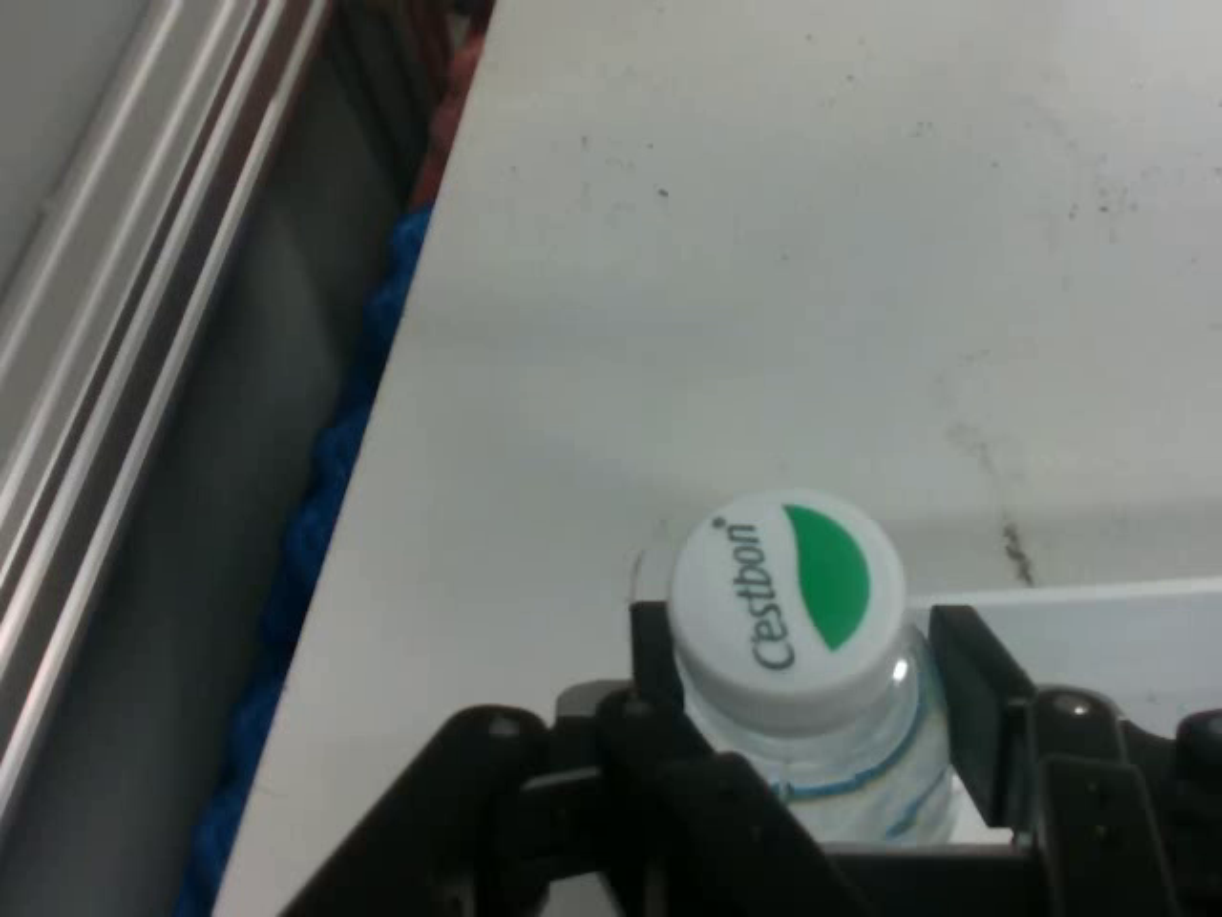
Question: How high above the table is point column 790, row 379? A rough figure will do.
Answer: about 0 inches

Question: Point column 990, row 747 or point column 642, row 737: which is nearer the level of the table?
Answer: point column 990, row 747

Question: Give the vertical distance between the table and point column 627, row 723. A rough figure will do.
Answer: about 8 inches

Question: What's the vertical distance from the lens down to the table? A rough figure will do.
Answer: about 13 inches

